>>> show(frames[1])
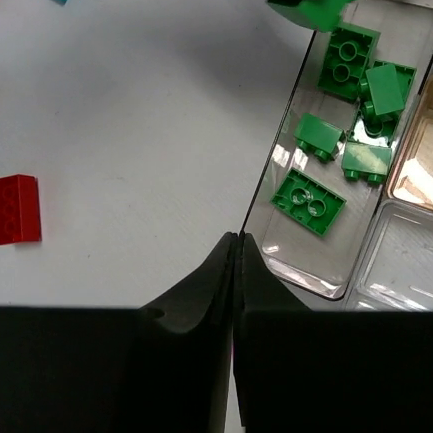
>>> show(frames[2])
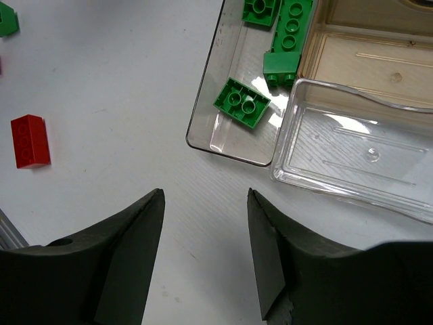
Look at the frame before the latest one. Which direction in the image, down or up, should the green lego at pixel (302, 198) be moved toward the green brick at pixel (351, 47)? up
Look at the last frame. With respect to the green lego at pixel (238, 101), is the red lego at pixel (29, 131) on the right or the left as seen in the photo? left
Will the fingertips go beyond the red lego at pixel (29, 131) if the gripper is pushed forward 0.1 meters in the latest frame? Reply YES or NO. NO
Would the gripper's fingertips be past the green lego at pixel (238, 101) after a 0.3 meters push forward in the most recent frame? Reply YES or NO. YES
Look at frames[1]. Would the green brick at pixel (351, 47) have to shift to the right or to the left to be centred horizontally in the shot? left
